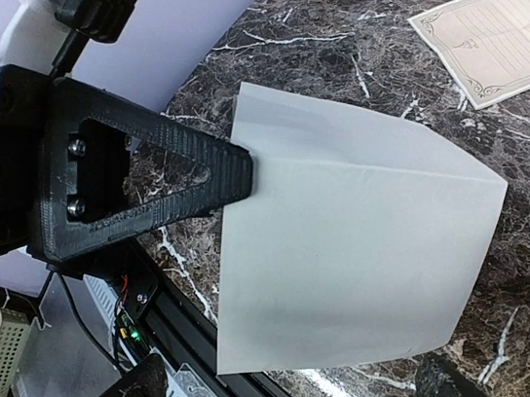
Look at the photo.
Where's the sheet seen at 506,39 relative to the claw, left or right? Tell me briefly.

My answer: right.

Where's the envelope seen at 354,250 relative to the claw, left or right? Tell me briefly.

My answer: right.

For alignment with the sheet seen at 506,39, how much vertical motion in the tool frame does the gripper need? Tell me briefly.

Approximately 13.5 centimeters up.

